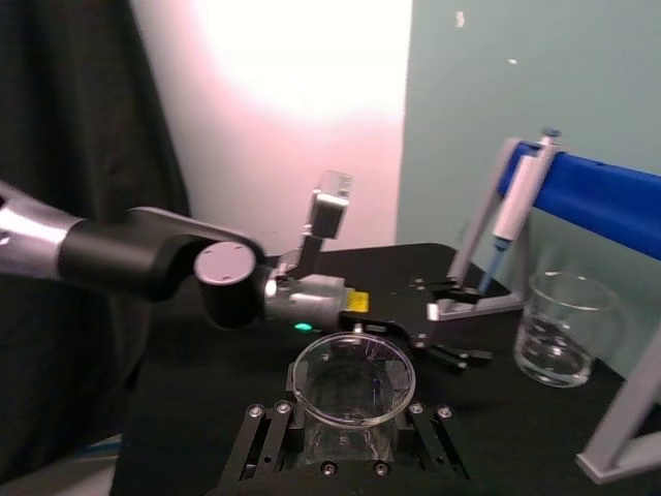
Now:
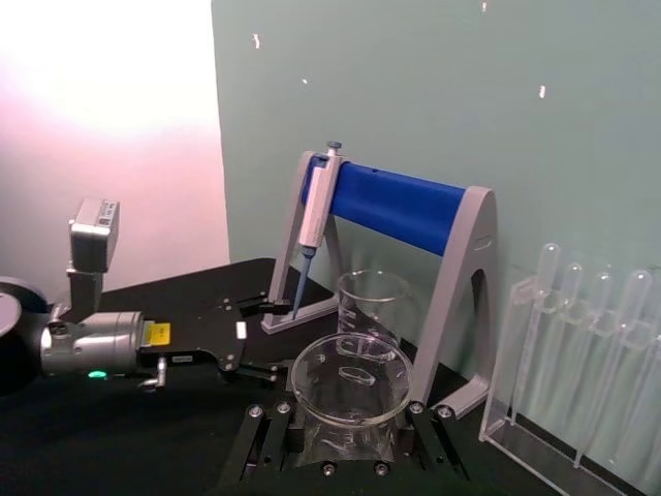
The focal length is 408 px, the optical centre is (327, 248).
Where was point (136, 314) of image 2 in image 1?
[341, 280]
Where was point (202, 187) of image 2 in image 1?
[379, 168]
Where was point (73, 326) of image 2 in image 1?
[294, 281]
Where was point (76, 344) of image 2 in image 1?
[292, 297]
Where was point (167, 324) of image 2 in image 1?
[366, 294]
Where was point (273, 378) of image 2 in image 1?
[462, 365]
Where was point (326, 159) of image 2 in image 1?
[539, 148]
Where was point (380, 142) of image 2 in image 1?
[602, 131]
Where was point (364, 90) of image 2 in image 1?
[590, 71]
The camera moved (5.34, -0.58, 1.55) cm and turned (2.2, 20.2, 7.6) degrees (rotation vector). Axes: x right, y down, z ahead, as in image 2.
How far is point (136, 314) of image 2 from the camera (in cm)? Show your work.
Match in image 1: (341, 280)
Lens distortion: small
With the camera's turn undone = (341, 280) rotated by (-2.2, -20.2, -7.6) degrees = (198, 306)
Shift in x = 198 - 136 = 62 px
Pixels from centre = 198 - 327 = -129 px
Depth = (focal length × move right - pixels from centre × move ahead) / shift = (408 × 5.34 - (-129) × 1.55) / 62 = (2178.72 - (-199.95)) / 62 = 2378.67 / 62 = 38.4 cm
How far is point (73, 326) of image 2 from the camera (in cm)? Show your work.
Match in image 1: (294, 281)
Lens distortion: small
With the camera's turn undone = (294, 281) rotated by (-2.2, -20.2, -7.6) degrees = (145, 316)
Shift in x = 145 - 73 = 72 px
Pixels from centre = 145 - 327 = -182 px
Depth = (focal length × move right - pixels from centre × move ahead) / shift = (408 × 5.34 - (-182) × 1.55) / 72 = (2178.72 - (-282.1)) / 72 = 2460.82 / 72 = 34.2 cm
